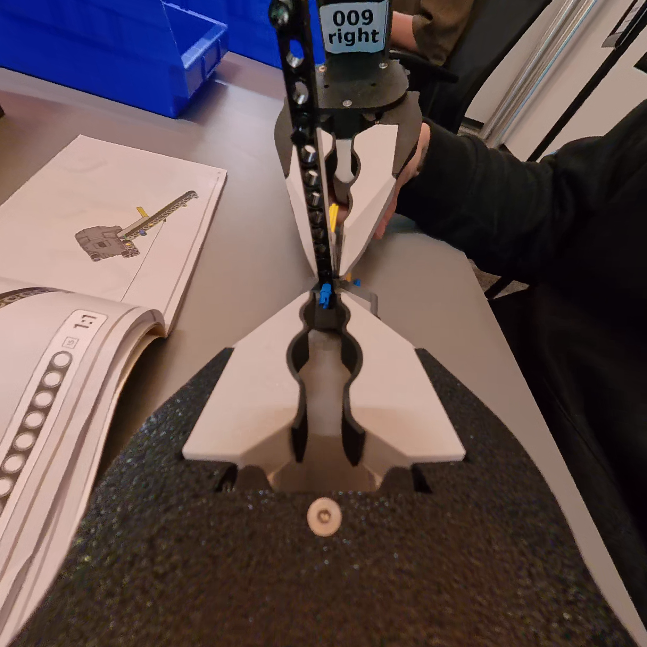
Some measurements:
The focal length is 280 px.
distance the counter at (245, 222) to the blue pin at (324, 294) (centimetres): 15.1
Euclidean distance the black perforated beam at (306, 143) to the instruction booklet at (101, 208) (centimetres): 21.3
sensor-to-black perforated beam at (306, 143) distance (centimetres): 8.7
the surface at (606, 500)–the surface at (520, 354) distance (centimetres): 12.9
